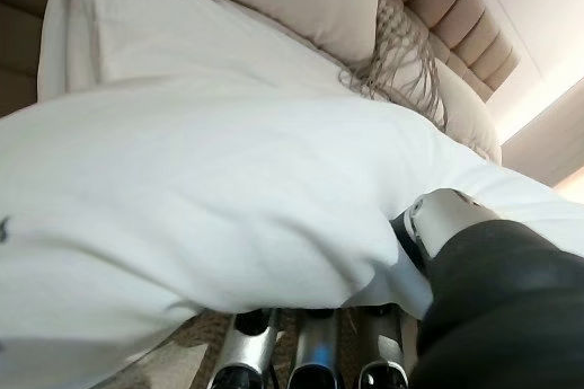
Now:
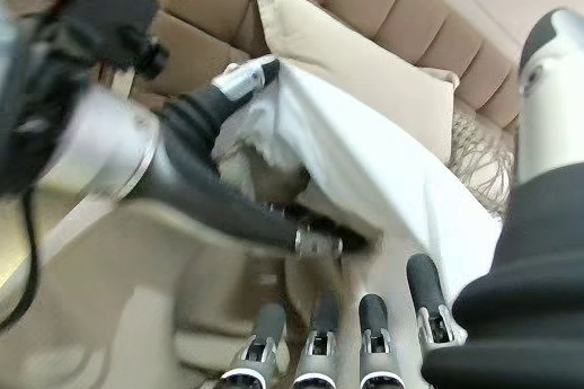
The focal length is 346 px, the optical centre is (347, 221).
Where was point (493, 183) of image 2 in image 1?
[416, 84]
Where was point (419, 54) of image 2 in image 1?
out of view
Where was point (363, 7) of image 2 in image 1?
out of view
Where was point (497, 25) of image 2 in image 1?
out of view
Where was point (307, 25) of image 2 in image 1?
out of view
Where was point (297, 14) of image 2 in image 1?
out of view
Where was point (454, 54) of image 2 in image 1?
out of view
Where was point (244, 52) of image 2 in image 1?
out of view
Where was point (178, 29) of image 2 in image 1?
out of view
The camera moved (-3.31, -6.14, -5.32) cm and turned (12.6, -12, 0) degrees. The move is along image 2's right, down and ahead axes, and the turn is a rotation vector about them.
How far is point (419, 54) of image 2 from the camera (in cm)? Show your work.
Same point in image 1: out of view, so can't triangulate
Depth: about 116.8 cm
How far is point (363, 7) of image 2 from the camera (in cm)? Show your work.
Same point in image 1: out of view, so can't triangulate
Depth: about 102.0 cm
